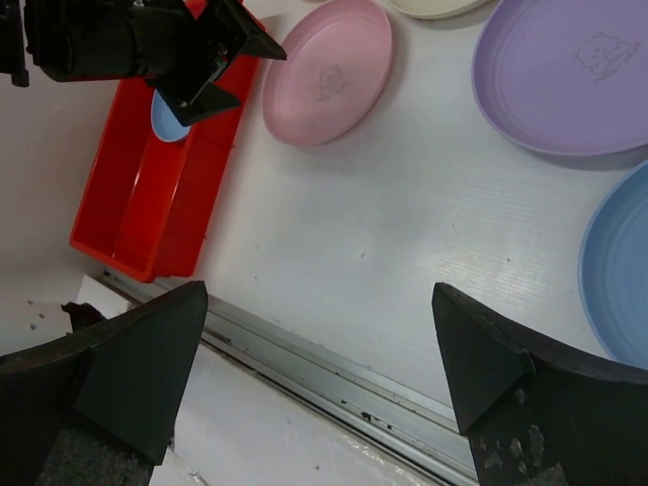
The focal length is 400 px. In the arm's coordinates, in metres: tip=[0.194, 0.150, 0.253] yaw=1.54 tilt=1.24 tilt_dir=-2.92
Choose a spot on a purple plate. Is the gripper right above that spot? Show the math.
Purple plate: pixel (561, 65)
Spot straight below the gripper: (494, 327)
Error right in the picture ≈ 0.082 m
Error up in the picture ≈ 0.222 m
Picture right, in the arm's axes = (cos(yaw), sin(yaw)) = (cos(1.54), sin(1.54)) = (0.031, 1.000)
Picture up, in the arm's axes = (-sin(yaw), cos(yaw)) = (-1.000, 0.031)
Move = error right × picture right + error up × picture up = 0.082 × (0.031, 1.000) + 0.222 × (-1.000, 0.031) = (-0.219, 0.089) m
Target = tip + move = (0.194, 0.150) + (-0.219, 0.089) = (-0.025, 0.239) m
Length of the move = √((-0.219)² + 0.089²) = 0.236 m
Lined up (within 0.02 m)? 0.236 ≥ 0.02, so no
